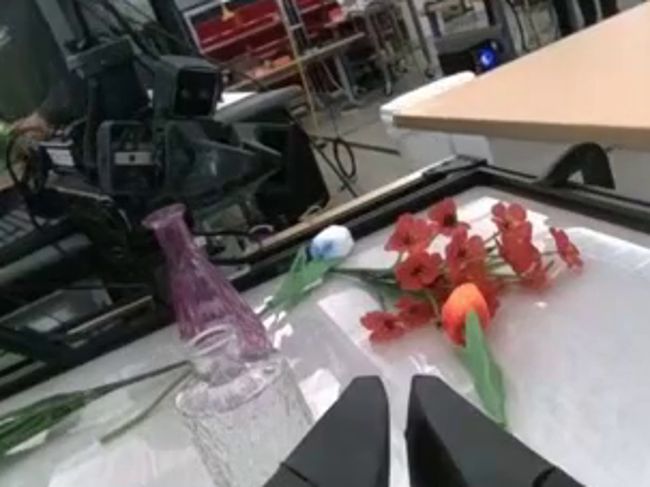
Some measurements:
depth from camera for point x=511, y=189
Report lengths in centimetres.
67.1
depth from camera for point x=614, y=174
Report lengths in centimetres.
62.4
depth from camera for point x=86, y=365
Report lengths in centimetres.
69.9
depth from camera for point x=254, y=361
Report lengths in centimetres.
36.3
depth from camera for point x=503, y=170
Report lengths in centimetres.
71.3
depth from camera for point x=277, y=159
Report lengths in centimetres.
63.0
